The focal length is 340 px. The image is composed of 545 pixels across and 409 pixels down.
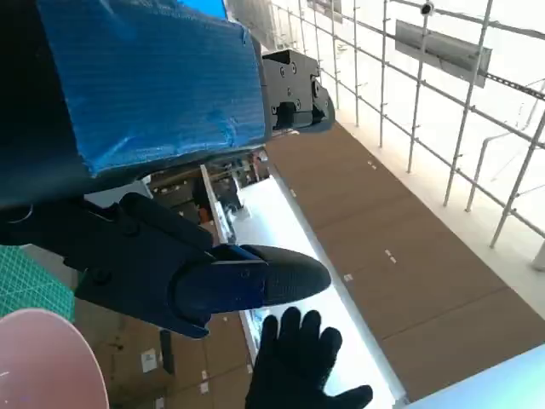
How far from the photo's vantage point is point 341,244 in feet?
7.846

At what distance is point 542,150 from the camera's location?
2.321 m

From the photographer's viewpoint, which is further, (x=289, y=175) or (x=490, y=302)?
(x=289, y=175)

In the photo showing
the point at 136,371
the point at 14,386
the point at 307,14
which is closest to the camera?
the point at 14,386

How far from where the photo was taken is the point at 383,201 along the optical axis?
262.1cm

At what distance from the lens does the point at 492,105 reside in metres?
2.557

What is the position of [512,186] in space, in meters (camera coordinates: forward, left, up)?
(2.594, -1.889, 0.160)

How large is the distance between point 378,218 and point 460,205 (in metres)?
0.931

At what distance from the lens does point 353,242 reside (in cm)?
237.3

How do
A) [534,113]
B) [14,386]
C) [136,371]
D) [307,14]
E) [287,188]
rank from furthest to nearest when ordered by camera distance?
[307,14], [287,188], [534,113], [136,371], [14,386]

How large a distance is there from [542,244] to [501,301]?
0.901 meters

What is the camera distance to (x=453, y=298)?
6.236 feet

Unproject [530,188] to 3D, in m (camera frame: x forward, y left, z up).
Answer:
(2.471, -1.934, 0.134)

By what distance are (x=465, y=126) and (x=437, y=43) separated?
0.738 metres

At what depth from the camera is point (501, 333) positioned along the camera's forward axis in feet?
5.605

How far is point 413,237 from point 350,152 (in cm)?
118.8

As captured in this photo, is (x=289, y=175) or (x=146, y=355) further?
(x=289, y=175)

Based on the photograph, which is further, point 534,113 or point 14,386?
point 534,113

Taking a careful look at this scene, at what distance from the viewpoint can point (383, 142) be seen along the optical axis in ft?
12.576

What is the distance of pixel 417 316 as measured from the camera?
1.870m

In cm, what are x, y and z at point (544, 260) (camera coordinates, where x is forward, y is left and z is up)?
(221.9, -183.4, -36.0)

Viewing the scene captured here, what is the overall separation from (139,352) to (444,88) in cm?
310.5

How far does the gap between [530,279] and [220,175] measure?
3.023 m
